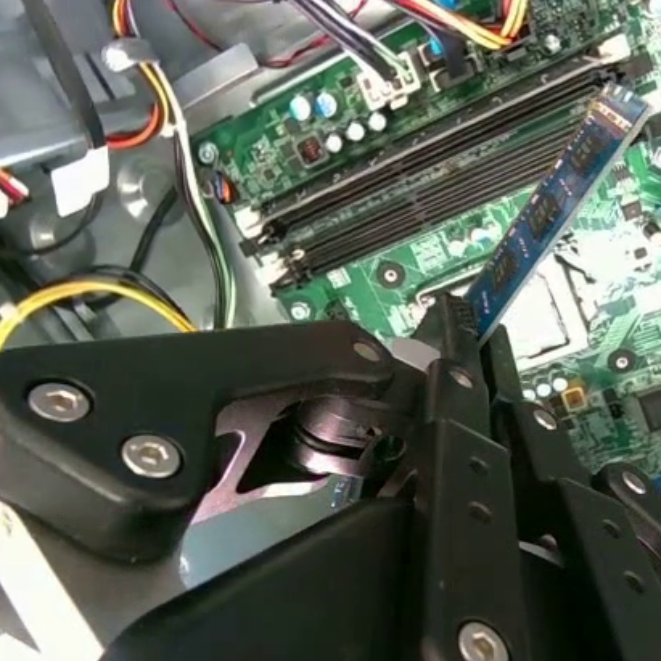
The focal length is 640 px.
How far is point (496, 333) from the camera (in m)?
0.159
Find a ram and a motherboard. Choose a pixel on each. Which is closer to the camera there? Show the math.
Ram: at (555, 200), depth ≈ 15.0 cm
Motherboard: at (658, 401), depth ≈ 28.1 cm
Compare the depths: 15.0 < 28.1
Closer to the camera: ram
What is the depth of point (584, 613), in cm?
8.3
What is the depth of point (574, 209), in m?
0.143
